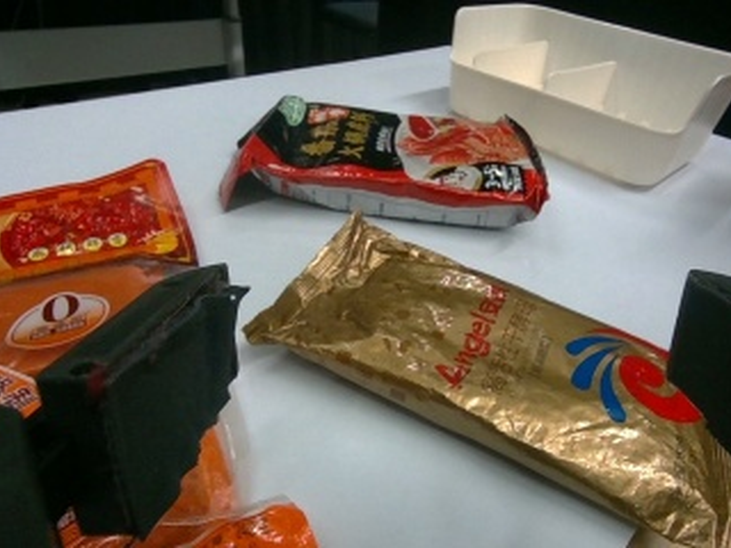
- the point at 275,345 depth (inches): 9
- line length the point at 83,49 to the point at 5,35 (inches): 7
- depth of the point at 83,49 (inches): 61
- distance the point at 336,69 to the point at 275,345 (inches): 17
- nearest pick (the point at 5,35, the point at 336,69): point at 336,69
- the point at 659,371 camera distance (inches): 8
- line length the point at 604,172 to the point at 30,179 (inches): 16
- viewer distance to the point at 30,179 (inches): 13
